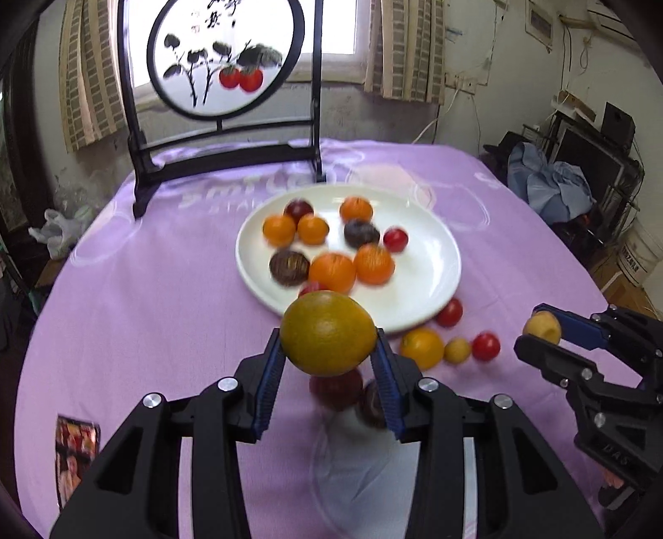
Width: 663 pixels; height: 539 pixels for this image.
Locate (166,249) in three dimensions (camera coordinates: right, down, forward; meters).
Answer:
(-0.227, -0.028, 0.302)

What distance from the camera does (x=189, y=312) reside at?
24.1cm

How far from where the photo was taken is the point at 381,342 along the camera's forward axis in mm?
106

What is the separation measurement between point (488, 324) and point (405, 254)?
0.13 m

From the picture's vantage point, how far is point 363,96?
910 mm

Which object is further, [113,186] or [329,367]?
[113,186]

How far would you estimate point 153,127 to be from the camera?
785 mm

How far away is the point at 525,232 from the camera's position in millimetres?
369

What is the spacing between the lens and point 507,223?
380mm

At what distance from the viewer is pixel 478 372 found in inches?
8.20

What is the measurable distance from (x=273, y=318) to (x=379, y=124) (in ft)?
3.52

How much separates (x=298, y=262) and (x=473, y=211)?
0.33m

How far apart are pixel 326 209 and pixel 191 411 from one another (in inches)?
12.97

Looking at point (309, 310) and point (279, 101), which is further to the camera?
point (279, 101)

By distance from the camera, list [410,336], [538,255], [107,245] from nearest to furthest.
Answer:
[410,336] → [107,245] → [538,255]

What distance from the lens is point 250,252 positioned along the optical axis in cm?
28.0

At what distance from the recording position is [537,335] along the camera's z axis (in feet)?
0.35

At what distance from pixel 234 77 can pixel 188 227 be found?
0.837 feet

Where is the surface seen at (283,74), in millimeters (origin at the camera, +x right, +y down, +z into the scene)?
(-71, -293, 302)

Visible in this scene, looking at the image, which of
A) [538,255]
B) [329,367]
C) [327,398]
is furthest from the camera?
[538,255]

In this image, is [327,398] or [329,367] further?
[327,398]

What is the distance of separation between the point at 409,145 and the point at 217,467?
692 mm

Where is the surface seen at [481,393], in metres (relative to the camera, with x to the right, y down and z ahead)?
(0.142, 0.115, 0.193)
